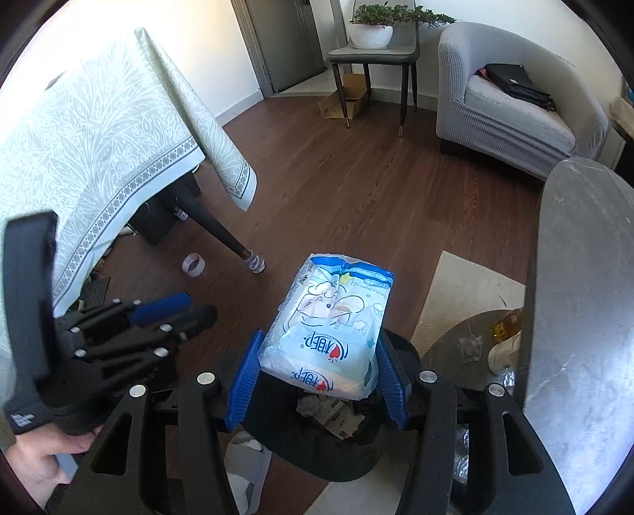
Q: Say the depth of pixel (289,184). Answer in cm.
A: about 95.1 cm
Q: Work out how far pixel (511,275) is from the camera's viewpoint. Answer in cm.
A: about 56.9 cm
Q: Let me know how far beyond pixel (511,332) pixel (342,140) sits along the viewing direction. Answer in cm.
A: about 74.8 cm
